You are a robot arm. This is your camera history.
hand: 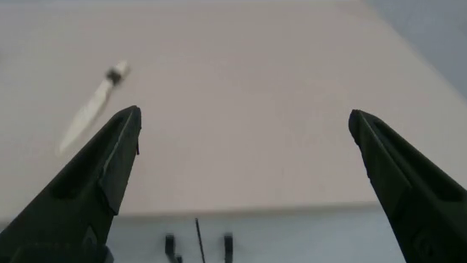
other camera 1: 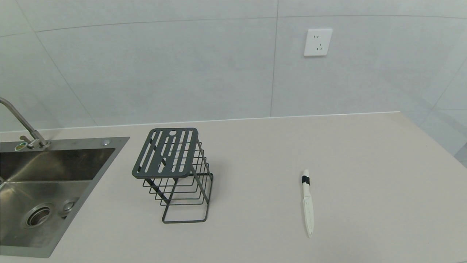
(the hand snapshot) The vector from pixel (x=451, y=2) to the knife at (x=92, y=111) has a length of 942mm.
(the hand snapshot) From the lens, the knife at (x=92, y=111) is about 424mm away.
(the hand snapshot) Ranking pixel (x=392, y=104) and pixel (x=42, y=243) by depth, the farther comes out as pixel (x=392, y=104).
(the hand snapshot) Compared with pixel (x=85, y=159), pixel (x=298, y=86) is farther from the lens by 389mm.
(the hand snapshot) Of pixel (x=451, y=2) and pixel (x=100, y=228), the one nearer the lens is pixel (x=100, y=228).
